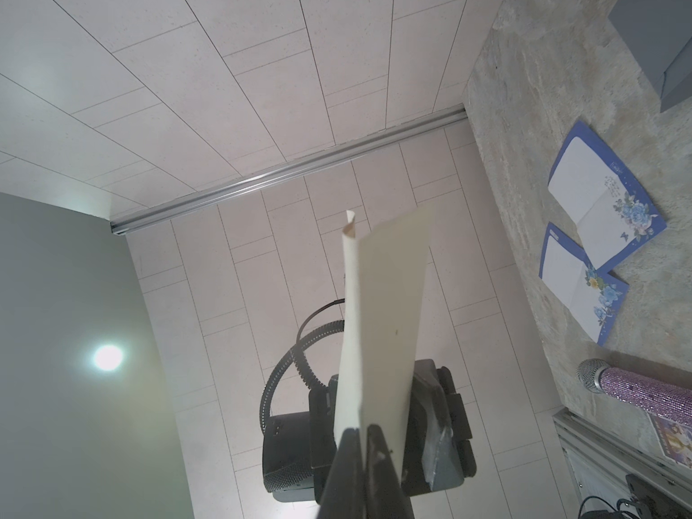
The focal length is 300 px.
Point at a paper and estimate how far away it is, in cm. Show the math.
Pixel: (603, 197)
Edges: (560, 151), (636, 250)
Size in pixels = sqrt((636 - 560)^2 + (250 - 151)^2) = 125 px
Real size ≈ 16.7 cm
Depth = focal length * real size / size in pixels = 300 * 16.7 / 125 = 40.1 cm
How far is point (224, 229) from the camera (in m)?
0.784
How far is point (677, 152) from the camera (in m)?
0.310
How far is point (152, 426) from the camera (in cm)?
70.0
